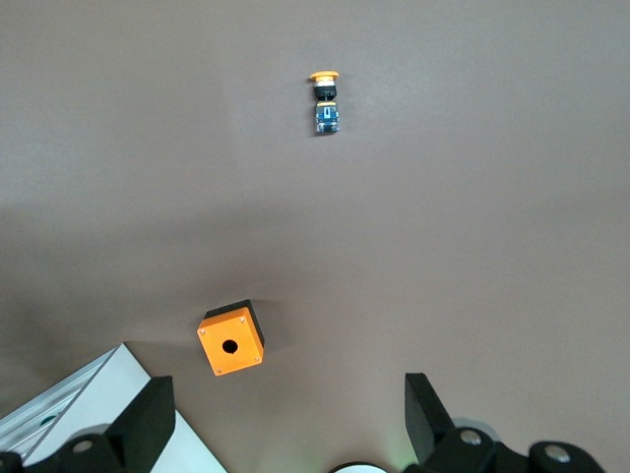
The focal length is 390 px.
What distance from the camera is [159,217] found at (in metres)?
0.57

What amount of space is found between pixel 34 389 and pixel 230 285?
363mm

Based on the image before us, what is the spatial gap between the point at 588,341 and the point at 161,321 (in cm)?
69.8

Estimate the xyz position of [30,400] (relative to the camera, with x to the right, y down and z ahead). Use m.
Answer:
(-0.455, 0.262, 0.623)

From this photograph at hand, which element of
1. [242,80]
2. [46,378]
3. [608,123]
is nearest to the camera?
[242,80]

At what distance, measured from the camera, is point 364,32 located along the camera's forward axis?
0.52 metres

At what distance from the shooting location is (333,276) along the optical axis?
1.976 ft

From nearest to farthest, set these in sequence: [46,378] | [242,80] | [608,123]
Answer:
[242,80] → [608,123] → [46,378]

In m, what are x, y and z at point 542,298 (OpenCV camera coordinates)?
(0.365, 0.100, 0.627)

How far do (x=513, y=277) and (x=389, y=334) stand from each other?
0.704 ft

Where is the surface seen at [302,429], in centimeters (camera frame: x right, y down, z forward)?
(-2.2, 32.9, 66.4)

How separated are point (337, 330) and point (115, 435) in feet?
1.73

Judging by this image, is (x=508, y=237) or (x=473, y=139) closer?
(x=473, y=139)

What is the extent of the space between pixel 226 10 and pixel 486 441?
56.1cm

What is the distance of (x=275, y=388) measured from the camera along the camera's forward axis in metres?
0.64

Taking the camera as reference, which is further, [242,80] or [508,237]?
[508,237]

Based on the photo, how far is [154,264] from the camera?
58.6 cm

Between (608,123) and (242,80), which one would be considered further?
(608,123)

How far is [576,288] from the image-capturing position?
0.62 metres

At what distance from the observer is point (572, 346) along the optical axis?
649mm

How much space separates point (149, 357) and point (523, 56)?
0.71m

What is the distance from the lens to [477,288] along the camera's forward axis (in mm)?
617

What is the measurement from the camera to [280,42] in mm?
523
